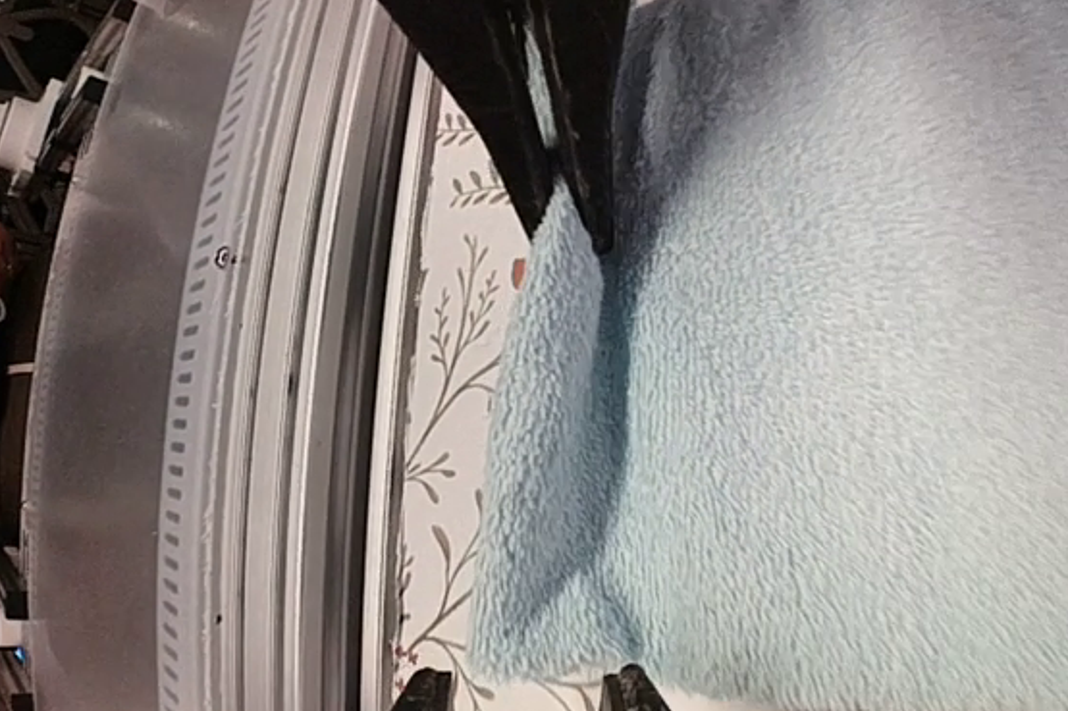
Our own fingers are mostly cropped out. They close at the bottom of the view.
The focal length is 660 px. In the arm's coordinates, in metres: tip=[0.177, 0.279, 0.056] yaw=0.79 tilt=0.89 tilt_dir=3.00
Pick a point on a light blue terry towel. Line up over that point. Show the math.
Light blue terry towel: at (812, 447)
Where the gripper would land: (619, 655)
Offset right in the picture ≈ 0.038 m
Offset up in the picture ≈ 0.037 m
Picture right, in the arm's axes = (cos(yaw), sin(yaw)) = (cos(0.79), sin(0.79)) = (0.704, 0.710)
Picture up, in the arm's axes = (-sin(yaw), cos(yaw)) = (-0.710, 0.704)
Move = offset right · picture right + offset up · picture up = 0.038 · (0.704, 0.710) + 0.037 · (-0.710, 0.704) = (0.000, 0.053) m
Goal = tip + move = (0.177, 0.279) + (0.000, 0.053) = (0.177, 0.332) m
Distance to move = √(0.000² + 0.053²) = 0.053 m
Lined up already (within 0.02 m)? 0.053 ≥ 0.02, so no
